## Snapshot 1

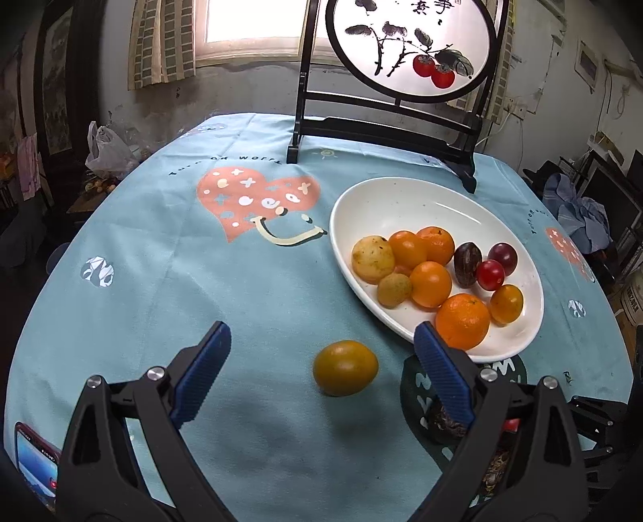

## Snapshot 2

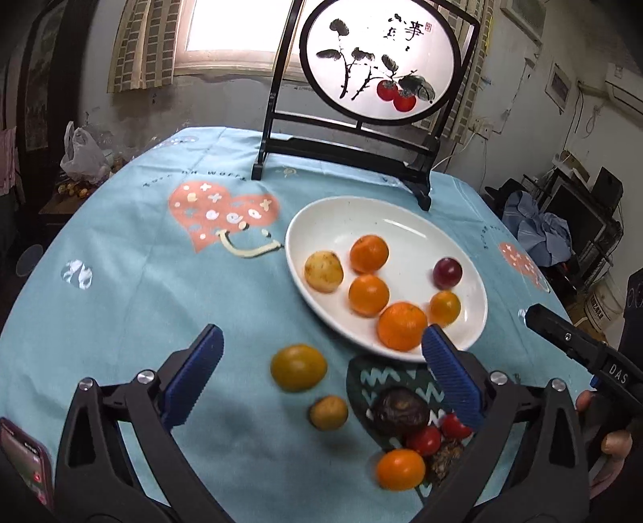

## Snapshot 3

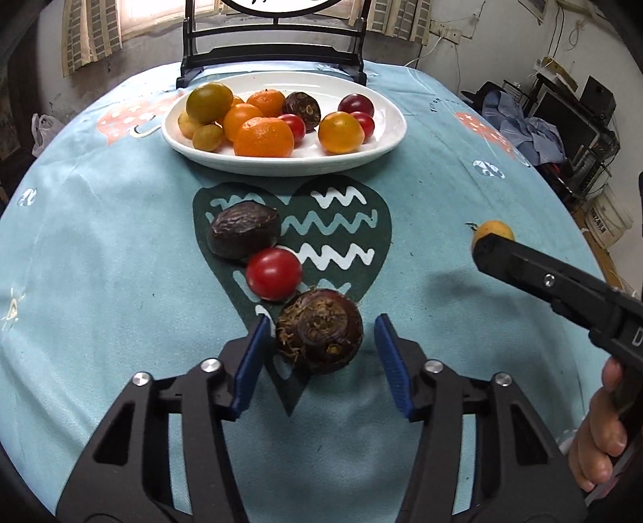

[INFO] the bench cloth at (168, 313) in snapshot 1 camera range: 17 centimeters.
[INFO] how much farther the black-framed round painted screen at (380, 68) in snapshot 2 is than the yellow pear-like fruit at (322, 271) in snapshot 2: 12 centimeters.
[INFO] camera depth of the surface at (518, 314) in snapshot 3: 14 centimeters.
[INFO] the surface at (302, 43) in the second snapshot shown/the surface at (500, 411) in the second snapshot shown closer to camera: The surface at (500, 411) in the second snapshot shown.
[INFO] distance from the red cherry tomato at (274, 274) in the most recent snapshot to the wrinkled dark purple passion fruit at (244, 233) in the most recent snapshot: 3 centimeters.
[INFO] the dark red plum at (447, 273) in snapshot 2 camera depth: 28 centimeters.
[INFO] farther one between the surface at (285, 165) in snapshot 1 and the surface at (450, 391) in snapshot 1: The surface at (285, 165) in snapshot 1.
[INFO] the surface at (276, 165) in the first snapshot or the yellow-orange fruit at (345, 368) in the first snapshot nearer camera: The yellow-orange fruit at (345, 368) in the first snapshot.
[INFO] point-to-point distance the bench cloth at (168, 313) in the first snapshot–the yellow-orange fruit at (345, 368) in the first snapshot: 14 centimeters.
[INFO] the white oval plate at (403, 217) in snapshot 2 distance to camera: 37 centimeters.
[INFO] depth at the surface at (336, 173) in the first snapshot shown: 35 centimeters.
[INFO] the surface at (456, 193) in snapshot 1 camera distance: 31 centimeters.
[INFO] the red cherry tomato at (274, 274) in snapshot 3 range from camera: 12 centimeters.
